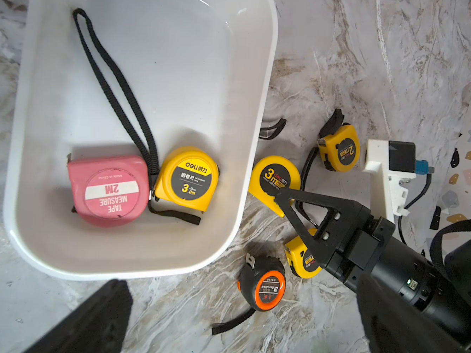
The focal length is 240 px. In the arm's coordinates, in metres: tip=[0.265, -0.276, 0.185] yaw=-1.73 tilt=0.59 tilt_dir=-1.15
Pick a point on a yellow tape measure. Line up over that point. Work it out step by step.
Yellow tape measure: at (186, 178)
Going straight down, the gripper lands at: (167, 189)
Offset right in the image ≈ 0.017 m
Offset up in the image ≈ 0.008 m
Image right, in the arm's axes = (cos(yaw), sin(yaw)) = (cos(-1.73), sin(-1.73)) = (-0.159, -0.987)
Image up, in the arm's axes = (-sin(yaw), cos(yaw)) = (0.987, -0.159)
Move = offset right × image right + offset up × image up = 0.017 × (-0.159, -0.987) + 0.008 × (0.987, -0.159) = (0.005, -0.018) m
Target = tip + move = (0.265, -0.276) + (0.005, -0.018) = (0.270, -0.294) m
Distance to move = √(0.005² + (-0.018)²) = 0.019 m
Lined up before the move (within 0.02 m)? 0.019 < 0.02, so yes
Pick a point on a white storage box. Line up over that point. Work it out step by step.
White storage box: at (143, 264)
Going straight down, the gripper lands at: (167, 189)
Offset right in the image ≈ -0.026 m
Offset up in the image ≈ -0.051 m
Image right, in the arm's axes = (cos(yaw), sin(yaw)) = (cos(-1.73), sin(-1.73)) = (-0.159, -0.987)
Image up, in the arm's axes = (-sin(yaw), cos(yaw)) = (0.987, -0.159)
Move = offset right × image right + offset up × image up = -0.026 × (-0.159, -0.987) + (-0.051) × (0.987, -0.159) = (-0.046, 0.034) m
Target = tip + move = (0.265, -0.276) + (-0.046, 0.034) = (0.219, -0.242) m
Distance to move = √((-0.046)² + 0.034²) = 0.057 m
Lined up before the move (within 0.02 m)? 0.057 ≥ 0.02, so no
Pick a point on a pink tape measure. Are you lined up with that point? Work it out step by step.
Pink tape measure: at (108, 188)
Going straight down, the gripper lands at: (167, 189)
Offset right in the image ≈ -0.048 m
Offset up in the image ≈ 0.007 m
Image right, in the arm's axes = (cos(yaw), sin(yaw)) = (cos(-1.73), sin(-1.73)) = (-0.159, -0.987)
Image up, in the arm's axes = (-sin(yaw), cos(yaw)) = (0.987, -0.159)
Move = offset right × image right + offset up × image up = -0.048 × (-0.159, -0.987) + 0.007 × (0.987, -0.159) = (0.015, 0.046) m
Target = tip + move = (0.265, -0.276) + (0.015, 0.046) = (0.280, -0.230) m
Distance to move = √(0.015² + 0.046²) = 0.048 m
Lined up (within 0.02 m)? 0.048 ≥ 0.02, so no
